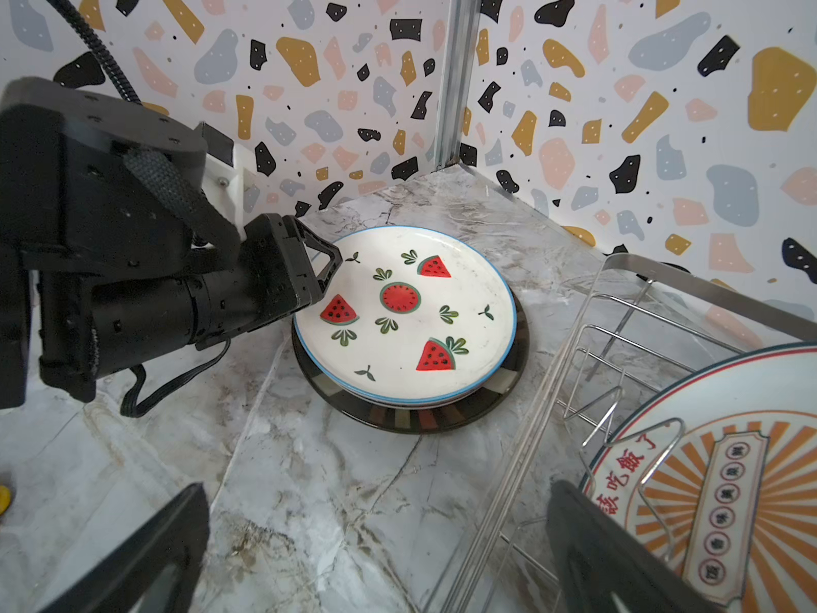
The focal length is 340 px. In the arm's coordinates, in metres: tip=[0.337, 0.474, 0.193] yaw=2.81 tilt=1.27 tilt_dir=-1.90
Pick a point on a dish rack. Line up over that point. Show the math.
Dish rack: at (633, 346)
Where the gripper would land: (375, 603)
Gap right in the image ~ 0.250 m
Gap up in the image ~ 0.178 m
Image right, in the arm's axes = (cos(yaw), sin(yaw)) = (cos(2.81), sin(2.81)) = (-0.946, 0.326)
Image up, in the arm's axes = (-sin(yaw), cos(yaw)) = (-0.326, -0.946)
Move = gap right * image right + gap up * image up = 0.250 * (-0.946, 0.326) + 0.178 * (-0.326, -0.946) = (-0.295, -0.087) m
Goal = tip + move = (0.337, 0.474) + (-0.295, -0.087) = (0.042, 0.387) m
Distance to move = sqrt((-0.295)**2 + (-0.087)**2) = 0.308 m
Lined up before the move (within 0.02 m)? 0.308 >= 0.02, so no
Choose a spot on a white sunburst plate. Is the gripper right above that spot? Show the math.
White sunburst plate: at (762, 490)
Where the gripper would land: (375, 603)
Gap right in the image ~ 0.183 m
Gap up in the image ~ 0.025 m
Image right, in the arm's axes = (cos(yaw), sin(yaw)) = (cos(2.81), sin(2.81)) = (-0.946, 0.326)
Image up, in the arm's axes = (-sin(yaw), cos(yaw)) = (-0.326, -0.946)
Move = gap right * image right + gap up * image up = 0.183 * (-0.946, 0.326) + 0.025 * (-0.326, -0.946) = (-0.181, 0.036) m
Goal = tip + move = (0.337, 0.474) + (-0.181, 0.036) = (0.156, 0.510) m
Distance to move = sqrt((-0.181)**2 + 0.036**2) = 0.185 m
Lined up (within 0.02 m)? 0.185 >= 0.02, so no
